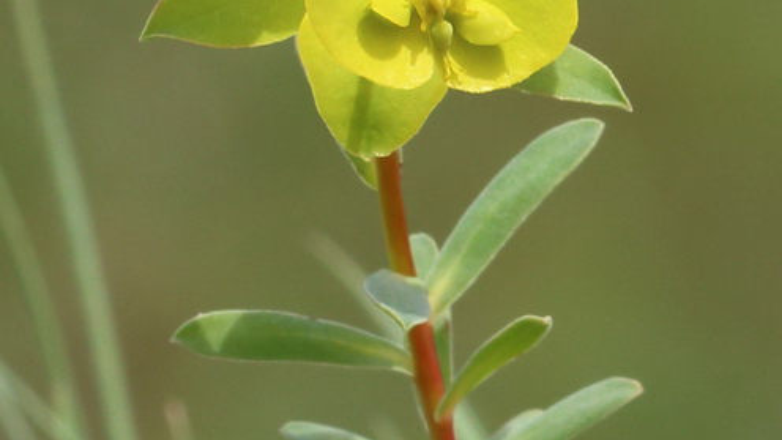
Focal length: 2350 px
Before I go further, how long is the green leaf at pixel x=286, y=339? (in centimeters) 1.9 centimeters
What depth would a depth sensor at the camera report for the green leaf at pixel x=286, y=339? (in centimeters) 19.2 centimeters
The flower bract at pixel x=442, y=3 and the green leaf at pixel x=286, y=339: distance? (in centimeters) 3.3 centimeters
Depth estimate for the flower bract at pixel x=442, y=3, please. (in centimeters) 17.8 centimeters
